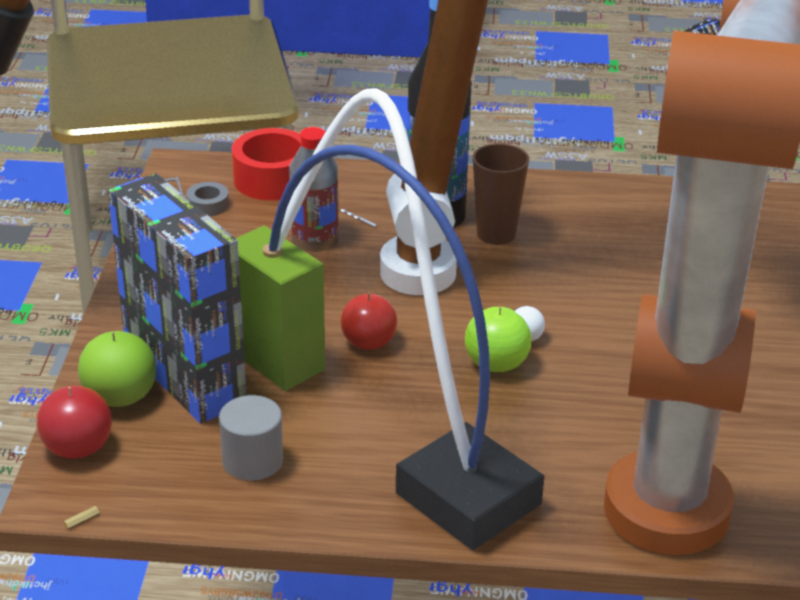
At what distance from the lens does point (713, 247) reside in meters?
1.249

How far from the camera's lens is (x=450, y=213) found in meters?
1.764

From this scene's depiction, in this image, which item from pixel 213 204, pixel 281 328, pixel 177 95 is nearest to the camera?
pixel 281 328

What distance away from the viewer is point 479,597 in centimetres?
245.3

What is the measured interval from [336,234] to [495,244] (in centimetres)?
19.5

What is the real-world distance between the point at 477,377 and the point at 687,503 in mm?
311

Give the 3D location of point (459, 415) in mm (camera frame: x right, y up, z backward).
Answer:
(57, -110, -1482)

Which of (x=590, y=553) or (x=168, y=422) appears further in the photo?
(x=168, y=422)

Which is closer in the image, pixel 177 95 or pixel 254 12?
pixel 177 95

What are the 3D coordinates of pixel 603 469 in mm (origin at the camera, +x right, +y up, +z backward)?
(206, -172, -1580)

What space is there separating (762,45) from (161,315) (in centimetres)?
72.1

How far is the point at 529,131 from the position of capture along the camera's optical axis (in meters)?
3.661

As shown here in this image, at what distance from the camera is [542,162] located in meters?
3.546

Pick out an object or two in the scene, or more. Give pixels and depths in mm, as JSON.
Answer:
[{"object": "bottle", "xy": [319, 200], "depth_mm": 1850}]

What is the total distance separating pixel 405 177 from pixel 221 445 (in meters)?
0.358

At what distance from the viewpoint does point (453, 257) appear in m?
1.826

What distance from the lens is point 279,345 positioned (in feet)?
5.384

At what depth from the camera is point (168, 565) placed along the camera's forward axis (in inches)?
98.40
